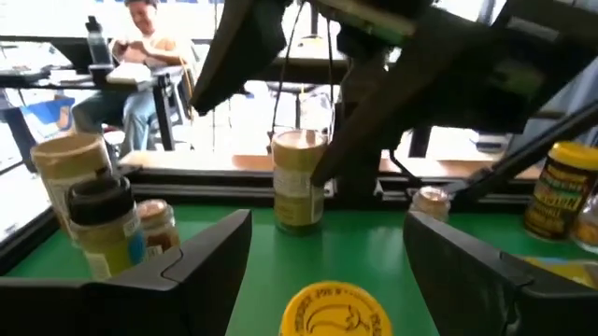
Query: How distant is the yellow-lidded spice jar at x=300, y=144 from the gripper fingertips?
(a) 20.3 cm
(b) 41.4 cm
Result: (a) 20.3 cm
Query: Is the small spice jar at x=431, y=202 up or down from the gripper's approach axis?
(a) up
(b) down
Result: (b) down
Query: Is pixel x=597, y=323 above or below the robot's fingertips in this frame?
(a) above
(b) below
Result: (b) below
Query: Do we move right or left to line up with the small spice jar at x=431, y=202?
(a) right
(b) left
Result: (a) right
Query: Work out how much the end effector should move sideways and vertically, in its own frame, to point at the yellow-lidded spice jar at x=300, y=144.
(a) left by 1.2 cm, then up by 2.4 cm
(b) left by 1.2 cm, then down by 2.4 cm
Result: (b) left by 1.2 cm, then down by 2.4 cm
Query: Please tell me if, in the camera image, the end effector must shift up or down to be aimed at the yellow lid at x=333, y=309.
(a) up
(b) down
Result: (b) down
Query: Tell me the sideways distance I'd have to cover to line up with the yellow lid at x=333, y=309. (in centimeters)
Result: right by 0.4 cm
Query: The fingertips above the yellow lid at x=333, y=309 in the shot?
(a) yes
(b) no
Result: (a) yes
